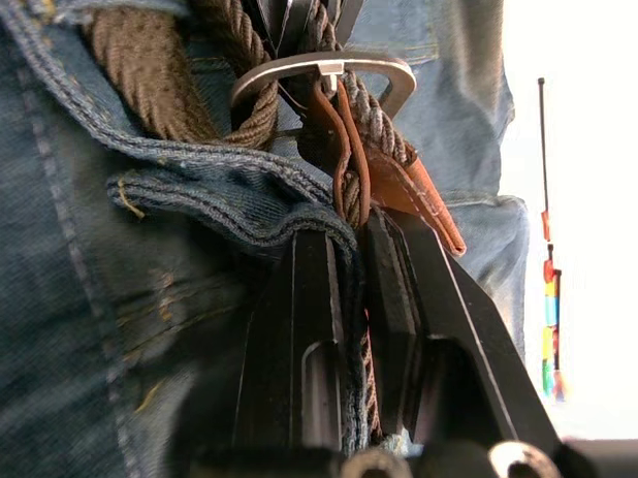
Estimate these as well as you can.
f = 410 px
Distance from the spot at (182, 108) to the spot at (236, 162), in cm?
2.6 cm
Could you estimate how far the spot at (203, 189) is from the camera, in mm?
89 mm
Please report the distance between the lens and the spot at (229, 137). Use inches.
3.7 in
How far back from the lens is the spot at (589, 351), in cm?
61.0 cm
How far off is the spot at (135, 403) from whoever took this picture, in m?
0.093 m
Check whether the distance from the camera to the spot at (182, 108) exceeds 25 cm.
no
